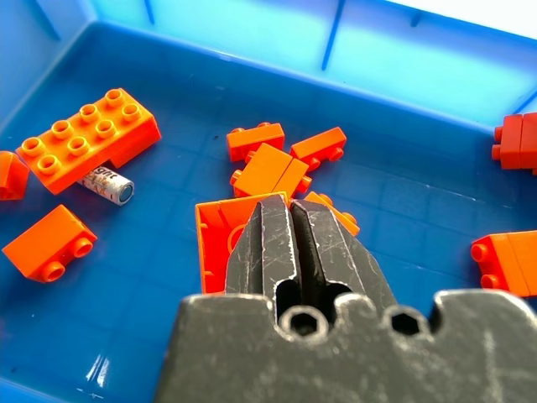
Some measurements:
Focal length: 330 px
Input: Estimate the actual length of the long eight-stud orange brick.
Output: 2.4 in
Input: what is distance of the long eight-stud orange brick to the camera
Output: 6.4 in
